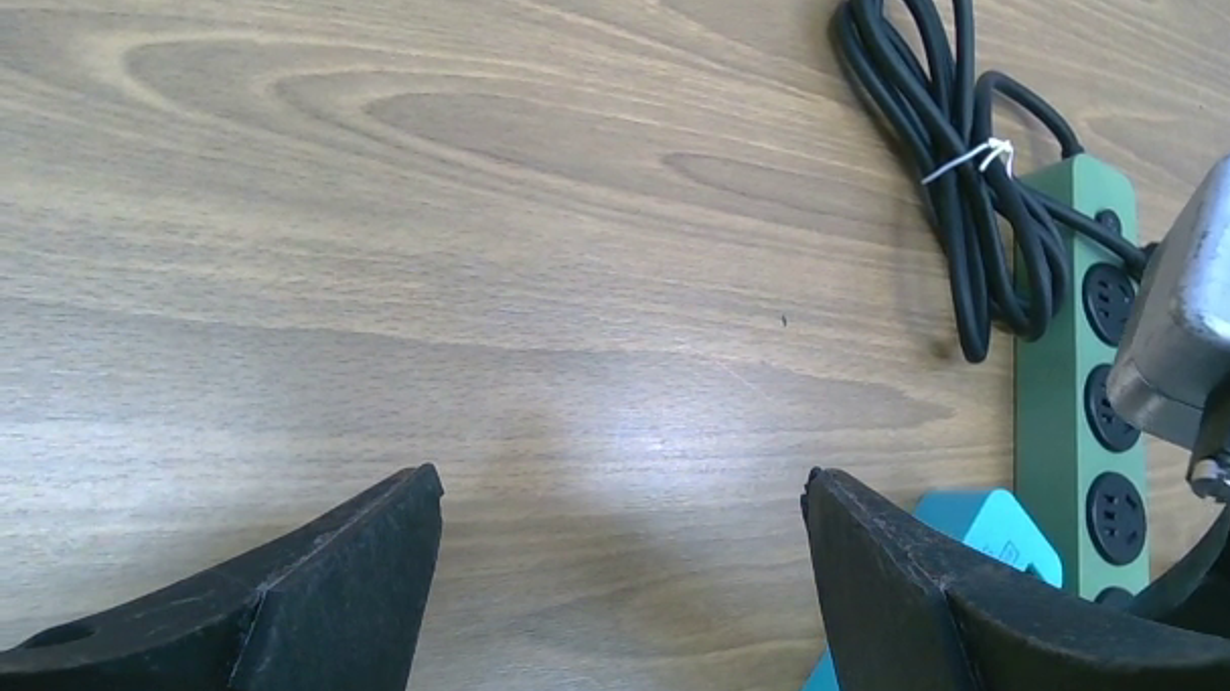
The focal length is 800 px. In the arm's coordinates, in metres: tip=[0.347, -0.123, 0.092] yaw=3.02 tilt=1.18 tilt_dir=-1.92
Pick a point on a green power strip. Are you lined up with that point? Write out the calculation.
Green power strip: at (1083, 475)
Where the gripper would land, going straight down: (495, 515)
Error right in the image ~ 0.223 m
Error up in the image ~ 0.020 m
Image right, in the arm's axes = (cos(yaw), sin(yaw)) = (cos(3.02), sin(3.02)) = (-0.993, 0.121)
Image up, in the arm's axes = (-sin(yaw), cos(yaw)) = (-0.121, -0.993)
Move = error right * image right + error up * image up = 0.223 * (-0.993, 0.121) + 0.020 * (-0.121, -0.993) = (-0.224, 0.007) m
New position = tip + move = (0.347, -0.123) + (-0.224, 0.007) = (0.123, -0.116) m
Length of the move = sqrt((-0.224)**2 + 0.007**2) = 0.224 m
Lined up (within 0.02 m)? 0.224 >= 0.02, so no
